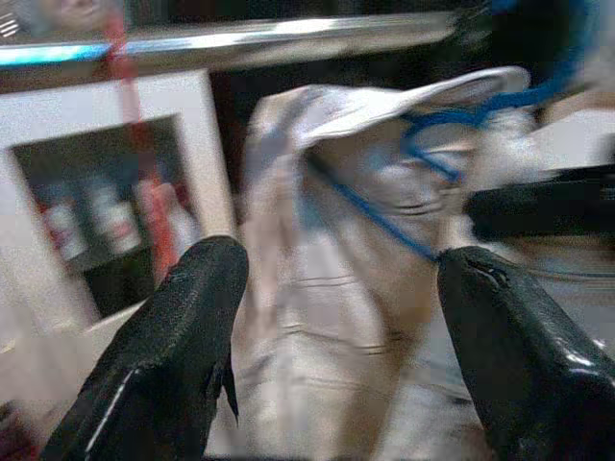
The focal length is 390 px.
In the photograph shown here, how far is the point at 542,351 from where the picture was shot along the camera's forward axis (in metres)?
0.06

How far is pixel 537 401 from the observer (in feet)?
0.20

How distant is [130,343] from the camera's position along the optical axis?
0.06 m

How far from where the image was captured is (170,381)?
61mm

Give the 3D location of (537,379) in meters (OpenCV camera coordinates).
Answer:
(0.036, 0.024, 0.061)

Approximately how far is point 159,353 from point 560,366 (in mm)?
60

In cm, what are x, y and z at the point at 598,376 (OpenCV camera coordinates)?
(4.1, 2.1, 5.6)

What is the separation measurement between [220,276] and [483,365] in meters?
0.06

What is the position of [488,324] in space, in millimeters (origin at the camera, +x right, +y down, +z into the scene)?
(34, 18, 75)

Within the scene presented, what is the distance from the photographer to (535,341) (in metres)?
0.06

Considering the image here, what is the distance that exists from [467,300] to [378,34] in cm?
18.5

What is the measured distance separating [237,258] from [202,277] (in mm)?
19

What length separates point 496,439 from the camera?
0.231 ft

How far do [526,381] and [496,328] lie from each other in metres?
0.01

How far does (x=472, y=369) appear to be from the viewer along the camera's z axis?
81 millimetres

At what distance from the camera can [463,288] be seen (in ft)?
0.28

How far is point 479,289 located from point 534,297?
0.01 meters

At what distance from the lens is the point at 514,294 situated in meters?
0.07
